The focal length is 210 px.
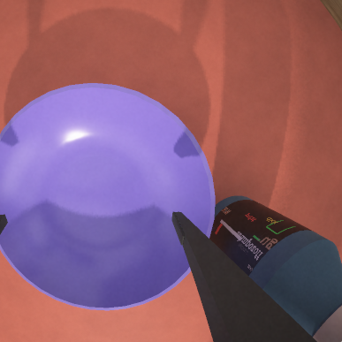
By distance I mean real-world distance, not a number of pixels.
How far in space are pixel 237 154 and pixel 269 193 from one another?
0.168 ft

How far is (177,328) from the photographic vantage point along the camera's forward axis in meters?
0.20

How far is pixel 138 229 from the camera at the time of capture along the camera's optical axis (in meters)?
0.17

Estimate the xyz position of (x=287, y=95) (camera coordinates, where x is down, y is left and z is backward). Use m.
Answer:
(-0.071, -0.118, -0.181)

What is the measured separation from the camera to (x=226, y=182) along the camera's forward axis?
0.18m

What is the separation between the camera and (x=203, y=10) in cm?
15.9

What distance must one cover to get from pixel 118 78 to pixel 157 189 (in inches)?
3.68

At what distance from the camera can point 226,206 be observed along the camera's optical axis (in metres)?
0.17

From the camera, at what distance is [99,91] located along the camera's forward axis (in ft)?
0.39

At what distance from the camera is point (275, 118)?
0.18 metres

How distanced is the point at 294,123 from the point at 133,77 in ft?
0.52

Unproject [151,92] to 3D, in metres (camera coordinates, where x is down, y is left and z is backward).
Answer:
(-0.062, 0.014, -0.161)

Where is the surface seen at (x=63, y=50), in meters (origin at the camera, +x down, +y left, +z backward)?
(-0.103, 0.087, -0.144)

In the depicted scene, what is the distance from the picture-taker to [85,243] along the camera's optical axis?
0.16m

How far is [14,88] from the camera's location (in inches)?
5.50

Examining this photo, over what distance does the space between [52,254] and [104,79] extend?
0.495 feet

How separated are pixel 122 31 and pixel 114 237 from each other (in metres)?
0.17
